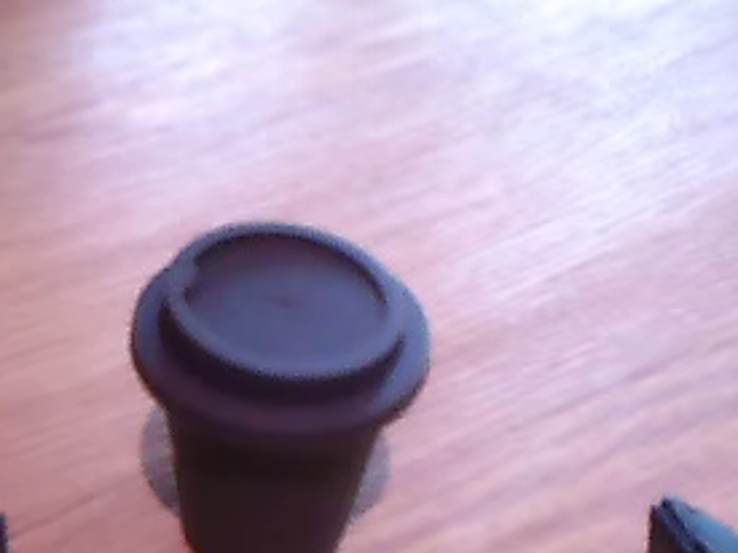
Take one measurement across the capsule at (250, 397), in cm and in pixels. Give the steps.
Real size ≈ 4.6 cm
Edge pixels: (179, 532), (336, 238)
Size in pixels = sqrt((336 - 179)^2 + (532 - 238)^2) = 333 px
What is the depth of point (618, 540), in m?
0.175
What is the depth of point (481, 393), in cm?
19.8
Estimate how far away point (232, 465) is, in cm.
14.4
